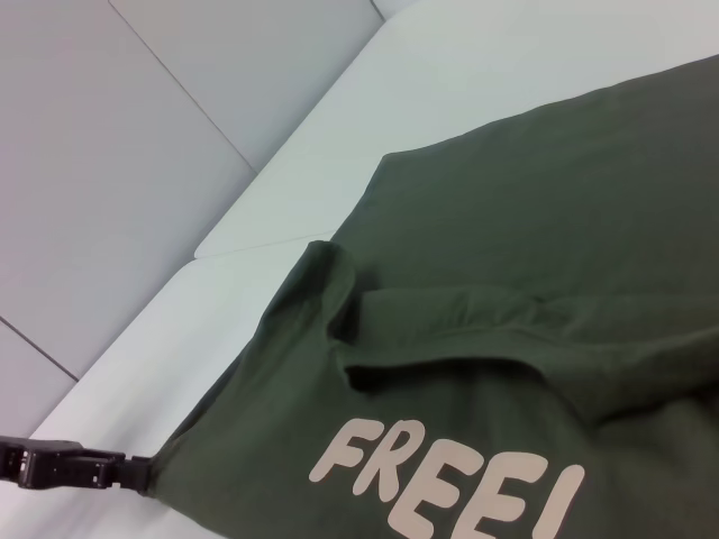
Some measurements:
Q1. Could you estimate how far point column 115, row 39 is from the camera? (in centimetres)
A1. 89.2cm

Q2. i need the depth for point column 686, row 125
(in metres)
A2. 0.429m

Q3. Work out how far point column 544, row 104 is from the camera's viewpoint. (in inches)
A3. 22.7in

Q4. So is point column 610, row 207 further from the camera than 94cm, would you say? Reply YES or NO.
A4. NO

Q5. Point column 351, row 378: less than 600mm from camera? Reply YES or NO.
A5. YES

